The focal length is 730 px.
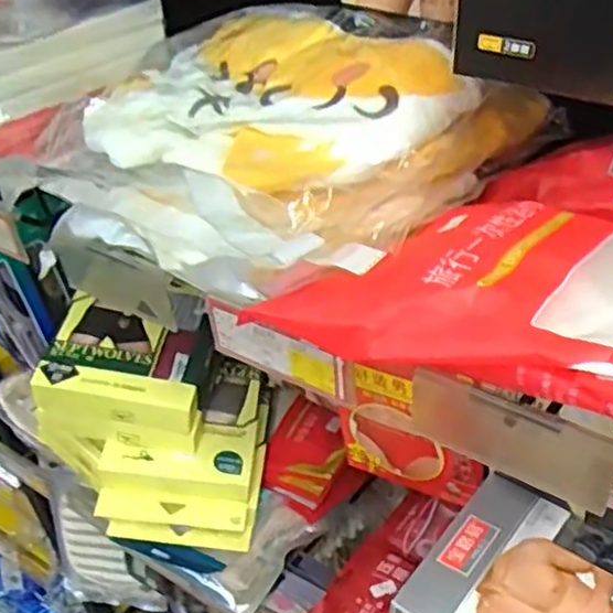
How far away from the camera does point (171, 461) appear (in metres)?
0.638

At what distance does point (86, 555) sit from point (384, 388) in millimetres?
616

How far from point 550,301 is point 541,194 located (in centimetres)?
15.4

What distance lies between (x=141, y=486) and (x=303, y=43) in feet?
1.235

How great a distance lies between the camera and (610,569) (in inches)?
18.54

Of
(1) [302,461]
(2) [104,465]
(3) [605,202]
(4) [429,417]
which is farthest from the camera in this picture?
(1) [302,461]

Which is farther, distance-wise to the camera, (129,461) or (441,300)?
(129,461)

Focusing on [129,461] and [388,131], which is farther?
[129,461]

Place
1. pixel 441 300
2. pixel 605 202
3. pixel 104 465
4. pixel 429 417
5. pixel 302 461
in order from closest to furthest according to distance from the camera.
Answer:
1. pixel 441 300
2. pixel 605 202
3. pixel 429 417
4. pixel 104 465
5. pixel 302 461

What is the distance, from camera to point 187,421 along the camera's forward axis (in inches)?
24.05

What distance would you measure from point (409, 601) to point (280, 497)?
0.256m

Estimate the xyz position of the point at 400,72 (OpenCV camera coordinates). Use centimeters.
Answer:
(5.5, -12.9, 44.8)

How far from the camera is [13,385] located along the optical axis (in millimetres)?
837

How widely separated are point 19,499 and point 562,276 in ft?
3.150

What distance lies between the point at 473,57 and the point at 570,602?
337mm

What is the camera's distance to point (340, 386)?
385 mm

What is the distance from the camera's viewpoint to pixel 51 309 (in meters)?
0.750

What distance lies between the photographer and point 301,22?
0.536m

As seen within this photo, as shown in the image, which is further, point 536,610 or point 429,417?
point 429,417

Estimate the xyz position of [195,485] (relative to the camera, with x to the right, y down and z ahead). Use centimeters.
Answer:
(-9.8, 16.1, 63.2)

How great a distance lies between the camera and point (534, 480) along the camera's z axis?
51.1 cm

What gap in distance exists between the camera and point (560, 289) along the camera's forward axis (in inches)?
12.75

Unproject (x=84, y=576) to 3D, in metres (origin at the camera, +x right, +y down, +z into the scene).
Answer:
(-0.309, 0.377, 0.978)
